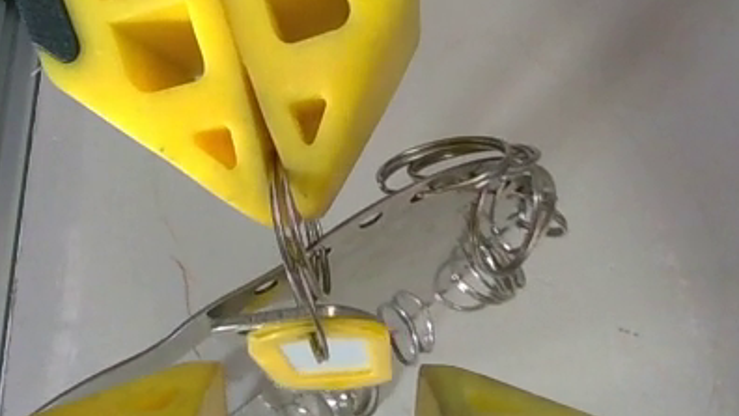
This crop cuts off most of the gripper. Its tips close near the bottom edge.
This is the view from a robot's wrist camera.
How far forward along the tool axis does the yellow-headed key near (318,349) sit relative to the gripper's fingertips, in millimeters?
12
